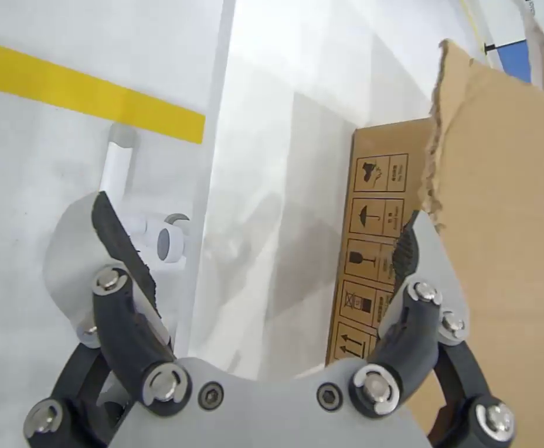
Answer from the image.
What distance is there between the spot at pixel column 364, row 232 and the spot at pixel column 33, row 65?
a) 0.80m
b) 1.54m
a
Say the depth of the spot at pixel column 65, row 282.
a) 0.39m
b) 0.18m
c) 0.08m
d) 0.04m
c
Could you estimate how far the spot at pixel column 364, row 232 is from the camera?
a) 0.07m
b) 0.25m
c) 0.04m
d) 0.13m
b
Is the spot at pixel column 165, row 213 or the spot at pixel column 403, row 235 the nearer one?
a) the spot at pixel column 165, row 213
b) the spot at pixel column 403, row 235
b
